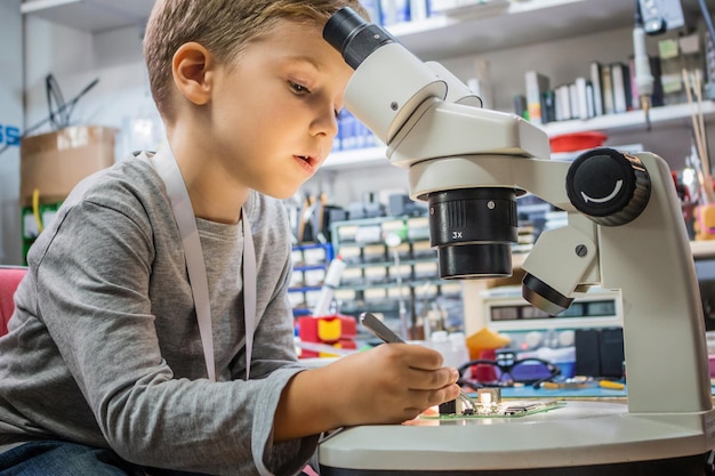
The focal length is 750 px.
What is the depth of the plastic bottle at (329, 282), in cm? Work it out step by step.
Endpoints: (339, 255), (318, 317)
True span ≈ 14.7 cm
Span in pixels = √((339 - 318)² + (317 - 255)²) = 65 px
Distance from the camera = focal length · true span / span in pixels = 750 · 14.7 / 65 = 169.6 cm
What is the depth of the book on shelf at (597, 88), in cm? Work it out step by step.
Endpoints: (595, 61), (598, 116)
True span ≈ 17.7 cm
Span in pixels = √((598 - 595)² + (116 - 61)²) = 55 px
Distance from the camera = focal length · true span / span in pixels = 750 · 17.7 / 55 = 241.4 cm
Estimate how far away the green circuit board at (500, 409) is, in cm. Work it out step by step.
Endpoints: (425, 413), (558, 407)
True span ≈ 10.1 cm
Span in pixels = √((558 - 425)² + (413 - 407)²) = 133 px
Distance from the camera = focal length · true span / span in pixels = 750 · 10.1 / 133 = 57.0 cm
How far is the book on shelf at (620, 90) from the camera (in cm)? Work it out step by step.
Endpoints: (619, 62), (623, 112)
True span ≈ 15.8 cm
Span in pixels = √((623 - 619)² + (112 - 62)²) = 50 px
Distance from the camera = focal length · true span / span in pixels = 750 · 15.8 / 50 = 237.0 cm
